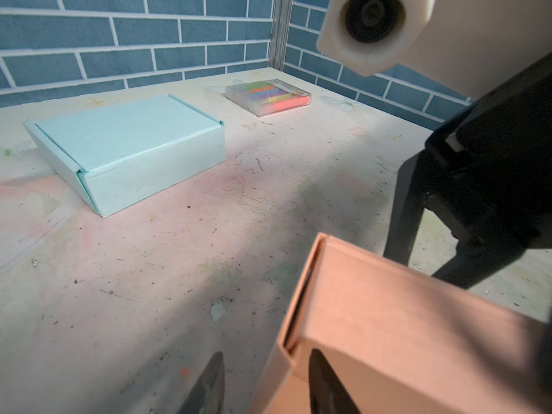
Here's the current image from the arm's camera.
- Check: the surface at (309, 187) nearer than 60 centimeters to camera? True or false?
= True
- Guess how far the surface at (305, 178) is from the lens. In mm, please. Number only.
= 298
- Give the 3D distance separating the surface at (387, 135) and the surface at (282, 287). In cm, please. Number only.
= 37.9
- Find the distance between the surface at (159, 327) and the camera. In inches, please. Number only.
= 5.6
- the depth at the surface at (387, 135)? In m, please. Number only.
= 0.447
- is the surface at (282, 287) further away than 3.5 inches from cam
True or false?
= True
